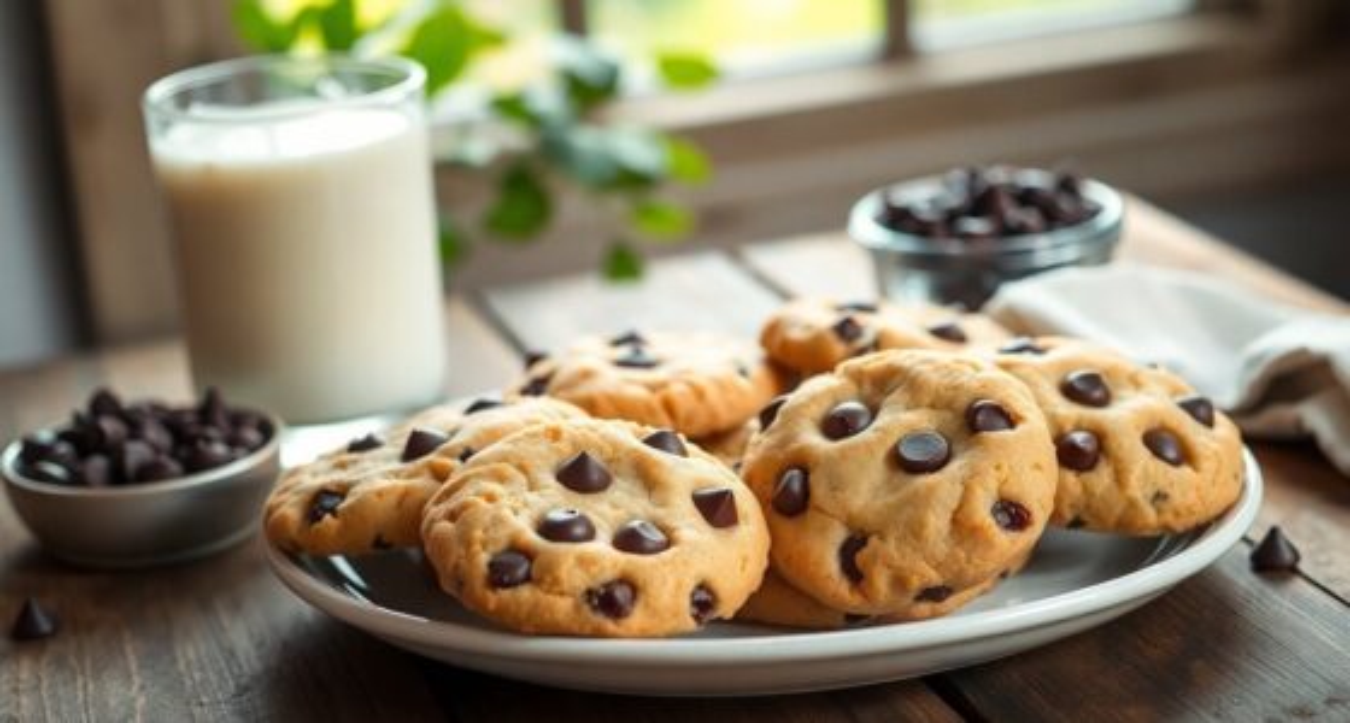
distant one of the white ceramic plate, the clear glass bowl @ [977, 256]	the clear glass bowl
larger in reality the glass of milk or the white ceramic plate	the white ceramic plate
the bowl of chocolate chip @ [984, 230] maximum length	4 in
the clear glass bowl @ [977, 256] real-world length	4 in
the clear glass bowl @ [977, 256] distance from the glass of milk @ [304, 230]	9 in
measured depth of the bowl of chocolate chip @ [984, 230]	42 in
